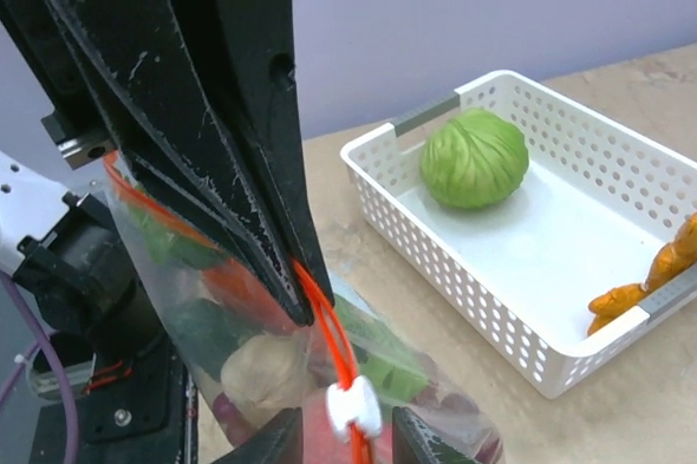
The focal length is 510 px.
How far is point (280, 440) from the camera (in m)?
0.11
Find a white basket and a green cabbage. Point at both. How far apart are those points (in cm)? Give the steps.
White basket: pixel (521, 259), depth ≈ 47.3 cm
Green cabbage: pixel (476, 156), depth ≈ 46.0 cm
Offset in the image plane ≈ 10.2 cm
Depth offset = 47.3 - 46.0 = 1.3 cm
Straight-line distance = √(offset in the image plane² + depth offset²) = √(10.2² + 1.3²) = 10.3 cm
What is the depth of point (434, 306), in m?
0.46
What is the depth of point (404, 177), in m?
0.54
